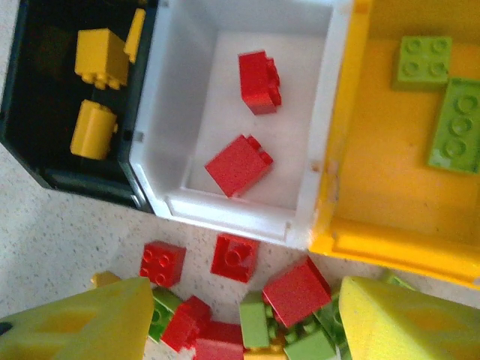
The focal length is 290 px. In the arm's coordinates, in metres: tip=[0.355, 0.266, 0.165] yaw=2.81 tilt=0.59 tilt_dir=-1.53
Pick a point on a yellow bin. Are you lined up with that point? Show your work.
Yellow bin: pixel (390, 240)
Spot straight below the gripper: (284, 245)
Gap right in the image ~ 0.067 m
Gap up in the image ~ 0.006 m
Image right, in the arm's axes = (cos(yaw), sin(yaw)) = (cos(2.81), sin(2.81)) = (-0.946, 0.326)
Image up, in the arm's axes = (-sin(yaw), cos(yaw)) = (-0.326, -0.946)
Move = gap right * image right + gap up * image up = 0.067 * (-0.946, 0.326) + 0.006 * (-0.326, -0.946) = (-0.065, 0.016) m
Target = tip + move = (0.355, 0.266) + (-0.065, 0.016) = (0.290, 0.282) m
Distance to move = sqrt((-0.065)**2 + 0.016**2) = 0.067 m
Lined up (within 0.02 m)? 0.067 >= 0.02, so no
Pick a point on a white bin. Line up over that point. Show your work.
White bin: pixel (225, 210)
Spot straight below the gripper: (284, 245)
Gap right in the image ~ -0.040 m
Gap up in the image ~ 0.025 m
Image right, in the arm's axes = (cos(yaw), sin(yaw)) = (cos(2.81), sin(2.81)) = (-0.946, 0.326)
Image up, in the arm's axes = (-sin(yaw), cos(yaw)) = (-0.326, -0.946)
Move = gap right * image right + gap up * image up = -0.040 * (-0.946, 0.326) + 0.025 * (-0.326, -0.946) = (0.030, -0.037) m
Target = tip + move = (0.355, 0.266) + (0.030, -0.037) = (0.385, 0.229) m
Distance to move = sqrt(0.030**2 + (-0.037)**2) = 0.048 m
Already lined up (within 0.02 m)? 0.048 >= 0.02, so no
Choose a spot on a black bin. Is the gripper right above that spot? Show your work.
Black bin: pixel (45, 169)
Spot straight below the gripper: (284, 245)
Gap right in the image ~ -0.205 m
Gap up in the image ~ 0.063 m
Image right, in the arm's axes = (cos(yaw), sin(yaw)) = (cos(2.81), sin(2.81)) = (-0.946, 0.326)
Image up, in the arm's axes = (-sin(yaw), cos(yaw)) = (-0.326, -0.946)
Move = gap right * image right + gap up * image up = -0.205 * (-0.946, 0.326) + 0.063 * (-0.326, -0.946) = (0.173, -0.126) m
Target = tip + move = (0.355, 0.266) + (0.173, -0.126) = (0.528, 0.140) m
Distance to move = sqrt(0.173**2 + (-0.126)**2) = 0.214 m
Lined up (within 0.02 m)? 0.214 >= 0.02, so no
